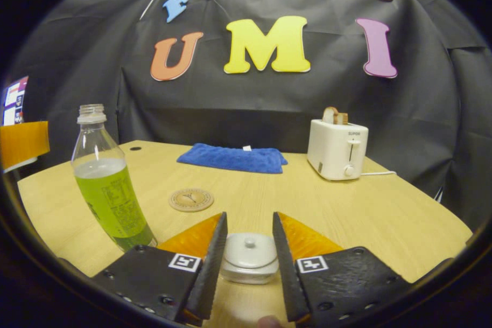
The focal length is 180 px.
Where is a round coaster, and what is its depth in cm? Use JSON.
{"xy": [191, 200], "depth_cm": 32.3}
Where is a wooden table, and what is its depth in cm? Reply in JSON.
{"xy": [382, 215], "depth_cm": 25.2}
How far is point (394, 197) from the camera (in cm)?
30.9
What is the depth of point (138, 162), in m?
0.53
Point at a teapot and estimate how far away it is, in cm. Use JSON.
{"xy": [250, 263], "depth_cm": 11.0}
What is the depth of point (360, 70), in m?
0.53
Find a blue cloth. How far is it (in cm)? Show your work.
Location: (231, 158)
Edge pixels: (182, 155), (287, 162)
Size in pixels = √((287 − 182)² + (162 − 155)²) = 105 px
Real size ≈ 37.0 cm
Distance from the camera = focal length × real size / size in pixels = 180 × 37.0 / 105 = 63.4 cm
